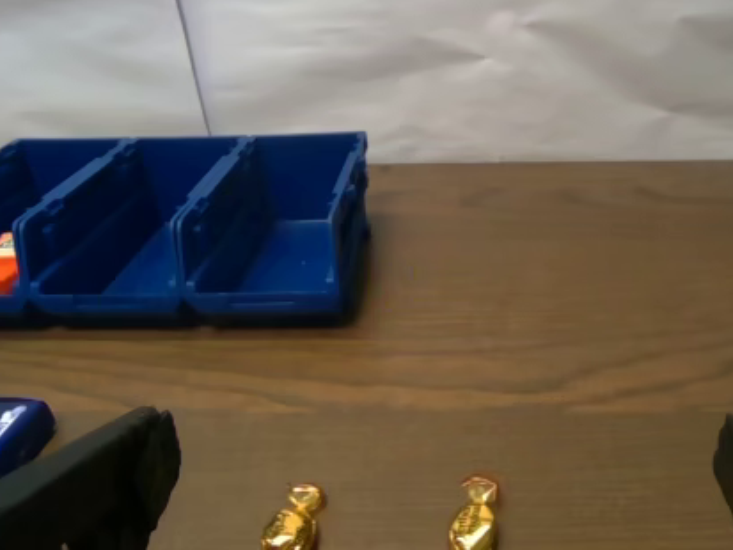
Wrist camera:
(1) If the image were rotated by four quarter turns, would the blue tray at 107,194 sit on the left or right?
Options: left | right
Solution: left
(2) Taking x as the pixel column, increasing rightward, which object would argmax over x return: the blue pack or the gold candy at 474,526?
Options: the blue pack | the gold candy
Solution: the gold candy
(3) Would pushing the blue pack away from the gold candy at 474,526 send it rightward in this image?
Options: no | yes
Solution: no
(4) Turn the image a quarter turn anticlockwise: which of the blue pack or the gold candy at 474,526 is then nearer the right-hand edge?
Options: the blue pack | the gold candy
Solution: the gold candy
